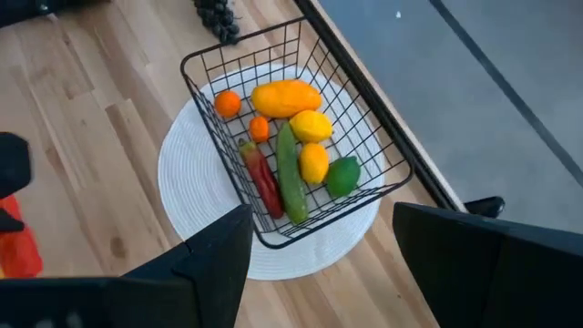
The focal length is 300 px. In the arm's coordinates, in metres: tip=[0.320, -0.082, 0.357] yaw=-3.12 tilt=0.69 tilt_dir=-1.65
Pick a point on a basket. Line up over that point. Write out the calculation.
Basket: at (301, 137)
Going straight down, the gripper lands at: (284, 253)
Gap right in the image ≈ 0.024 m
Gap up in the image ≈ 0.183 m
Image right, in the arm's axes = (cos(yaw), sin(yaw)) = (cos(-3.12), sin(-3.12)) = (-1.000, -0.022)
Image up, in the arm's axes = (-sin(yaw), cos(yaw)) = (0.022, -1.000)
Move = gap right * image right + gap up * image up = 0.024 * (-1.000, -0.022) + 0.183 * (0.022, -1.000) = (-0.020, -0.184) m
Target = tip + move = (0.320, -0.082) + (-0.020, -0.184) = (0.300, -0.266) m
Length of the move = sqrt((-0.020)^2 + (-0.184)^2) = 0.185 m
Lined up before moving (within 0.02 m)? 0.185 >= 0.02, so no
